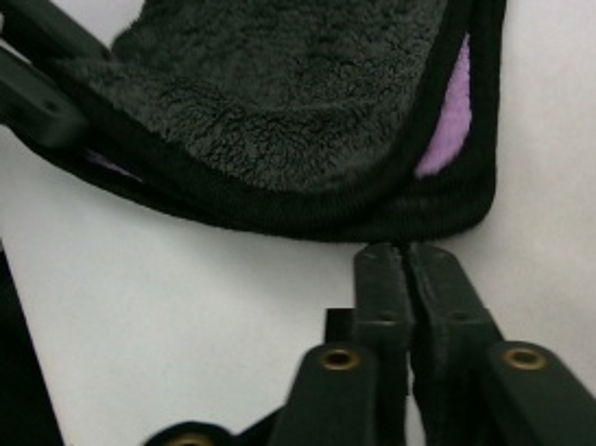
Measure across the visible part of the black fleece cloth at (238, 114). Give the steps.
Real size ≈ 12.8 cm
Edges: (88, 114), (496, 114)
Size in the image = 496 − 88 = 408 px
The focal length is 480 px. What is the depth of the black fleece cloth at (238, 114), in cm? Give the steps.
Distance from the camera = focal length × real size / size in the image = 480 × 12.8 / 408 = 15.1 cm
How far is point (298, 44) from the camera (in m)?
0.17
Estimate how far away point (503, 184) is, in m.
0.16
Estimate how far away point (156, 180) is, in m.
0.14
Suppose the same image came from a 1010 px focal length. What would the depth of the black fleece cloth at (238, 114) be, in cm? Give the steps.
Distance from the camera = focal length × real size / size in the image = 1010 × 12.8 / 408 = 31.7 cm
